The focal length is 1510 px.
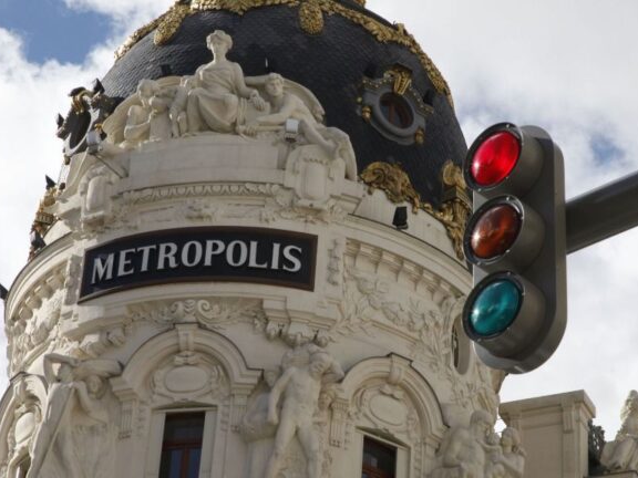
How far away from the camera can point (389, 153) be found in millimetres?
24781

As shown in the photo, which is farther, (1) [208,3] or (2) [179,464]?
(1) [208,3]

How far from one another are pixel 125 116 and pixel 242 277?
4.15 meters

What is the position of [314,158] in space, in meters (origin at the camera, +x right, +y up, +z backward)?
(-0.08, 1.24, -23.27)

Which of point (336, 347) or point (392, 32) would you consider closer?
point (336, 347)

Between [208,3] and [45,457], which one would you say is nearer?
[45,457]

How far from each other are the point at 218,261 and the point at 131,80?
199 inches

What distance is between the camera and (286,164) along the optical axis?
2318 cm

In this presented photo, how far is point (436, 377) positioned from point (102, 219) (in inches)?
227

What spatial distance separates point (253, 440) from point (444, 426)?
3299mm

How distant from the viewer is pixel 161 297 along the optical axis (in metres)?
22.4

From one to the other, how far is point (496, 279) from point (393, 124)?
20.6 m

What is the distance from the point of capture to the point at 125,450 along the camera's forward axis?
21.7m

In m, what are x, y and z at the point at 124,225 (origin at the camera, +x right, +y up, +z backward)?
(-3.02, 0.21, -23.43)

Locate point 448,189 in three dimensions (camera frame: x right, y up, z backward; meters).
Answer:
(2.15, 0.82, -25.05)

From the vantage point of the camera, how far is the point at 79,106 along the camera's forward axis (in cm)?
2643

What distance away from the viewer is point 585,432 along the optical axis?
25723 millimetres

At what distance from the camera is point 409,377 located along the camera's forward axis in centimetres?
2267

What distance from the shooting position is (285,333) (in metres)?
22.0

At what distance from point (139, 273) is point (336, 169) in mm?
3453

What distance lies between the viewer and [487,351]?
4.76 m
